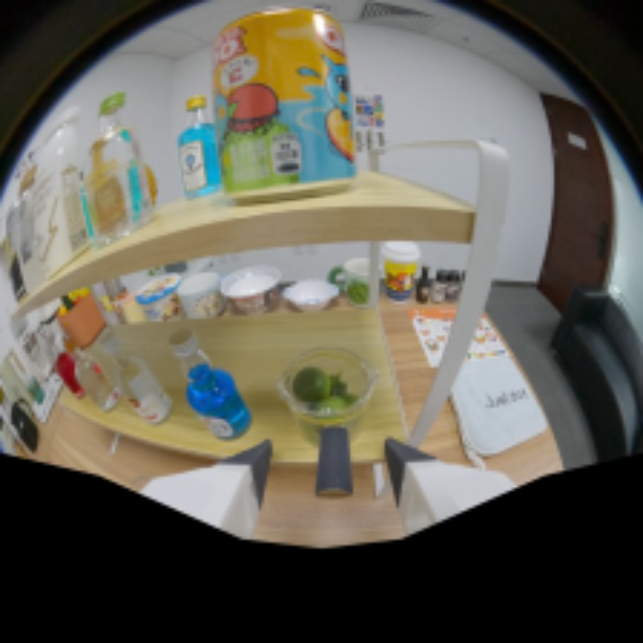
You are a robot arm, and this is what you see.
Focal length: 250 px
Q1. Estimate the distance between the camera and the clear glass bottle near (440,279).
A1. It's 0.563 m away.

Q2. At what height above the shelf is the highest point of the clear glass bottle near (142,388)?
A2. It reaches 0.096 m.

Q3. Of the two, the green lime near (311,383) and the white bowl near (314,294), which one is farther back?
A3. My answer is the white bowl.

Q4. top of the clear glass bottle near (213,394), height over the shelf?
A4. Its top is 0.100 m up.

